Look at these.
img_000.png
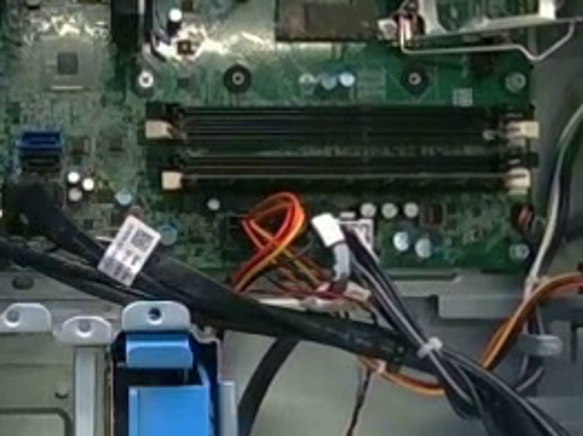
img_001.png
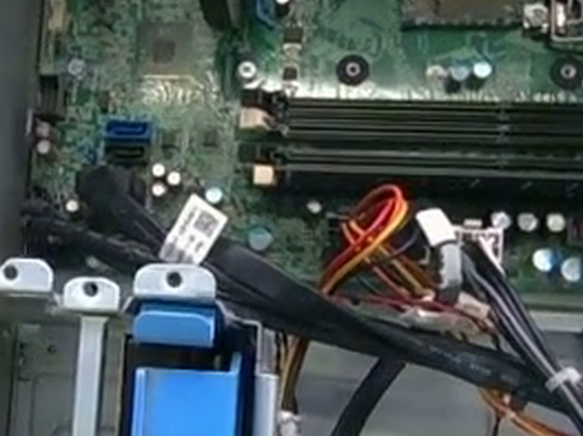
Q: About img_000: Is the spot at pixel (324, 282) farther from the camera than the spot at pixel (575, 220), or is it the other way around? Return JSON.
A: {"estimate": "spot at pixel (575, 220)"}
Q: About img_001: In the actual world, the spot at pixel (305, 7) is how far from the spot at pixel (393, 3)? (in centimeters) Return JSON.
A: {"estimate_cm": 3.2}
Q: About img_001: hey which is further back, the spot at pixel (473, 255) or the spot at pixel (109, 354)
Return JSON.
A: {"estimate": "spot at pixel (473, 255)"}
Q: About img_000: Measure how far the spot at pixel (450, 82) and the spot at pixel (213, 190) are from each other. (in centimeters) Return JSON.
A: {"estimate_cm": 11.2}
